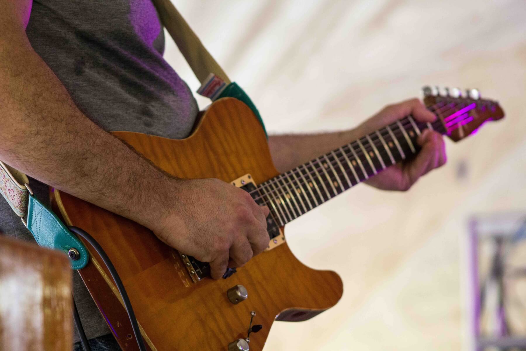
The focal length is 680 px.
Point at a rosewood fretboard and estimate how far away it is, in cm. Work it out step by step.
Pixel: (343, 168)
Endpoints: (268, 206), (455, 111)
Size in pixels = sqrt((455 - 268)^2 + (206 - 111)^2) = 210 px
Physical size ≈ 27.0 cm
Depth = focal length * physical size / size in pixels = 680 * 27.0 / 210 = 87.4 cm
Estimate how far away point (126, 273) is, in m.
0.650
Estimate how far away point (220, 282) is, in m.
0.713
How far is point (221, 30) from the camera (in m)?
1.155
